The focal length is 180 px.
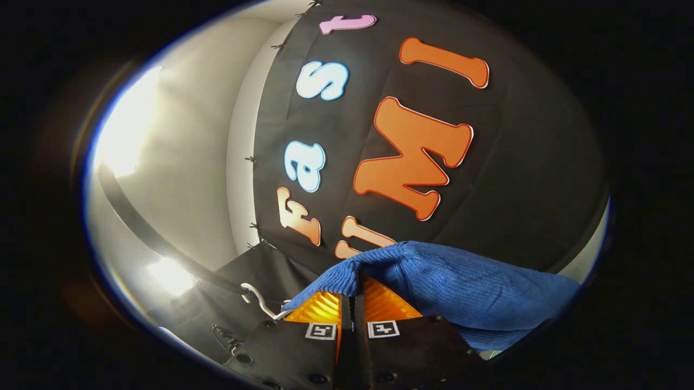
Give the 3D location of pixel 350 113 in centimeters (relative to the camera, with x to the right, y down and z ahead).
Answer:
(0.7, -35.5, 56.5)

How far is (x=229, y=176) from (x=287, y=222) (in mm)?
678

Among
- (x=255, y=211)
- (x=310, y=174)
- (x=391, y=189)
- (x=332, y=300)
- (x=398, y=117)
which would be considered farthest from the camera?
(x=255, y=211)

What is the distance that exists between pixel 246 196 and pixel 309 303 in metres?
1.135

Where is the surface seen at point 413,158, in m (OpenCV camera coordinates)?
(0.210, -0.147, 0.516)

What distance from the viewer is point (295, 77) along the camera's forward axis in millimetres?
608

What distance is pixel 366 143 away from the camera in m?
0.586

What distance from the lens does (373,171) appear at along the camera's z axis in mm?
606

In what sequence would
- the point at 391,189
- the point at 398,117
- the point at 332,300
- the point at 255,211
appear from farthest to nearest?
1. the point at 255,211
2. the point at 391,189
3. the point at 398,117
4. the point at 332,300

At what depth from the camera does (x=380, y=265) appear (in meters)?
0.145

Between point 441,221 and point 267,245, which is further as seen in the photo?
point 267,245

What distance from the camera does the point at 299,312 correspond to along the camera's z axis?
0.082 meters

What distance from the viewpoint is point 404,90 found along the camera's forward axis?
1.408ft

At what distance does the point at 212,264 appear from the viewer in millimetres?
1004

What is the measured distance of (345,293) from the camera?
0.338 ft

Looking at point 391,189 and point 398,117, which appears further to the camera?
point 391,189

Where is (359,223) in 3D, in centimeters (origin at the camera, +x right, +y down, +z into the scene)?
(4.6, 11.9, 71.1)

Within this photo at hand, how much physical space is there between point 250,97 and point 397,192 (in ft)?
3.835

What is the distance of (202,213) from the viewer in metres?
0.934

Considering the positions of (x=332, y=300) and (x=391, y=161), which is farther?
(x=391, y=161)

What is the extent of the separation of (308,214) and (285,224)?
188 millimetres

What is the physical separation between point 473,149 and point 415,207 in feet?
0.987

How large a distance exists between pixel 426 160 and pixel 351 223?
422 millimetres
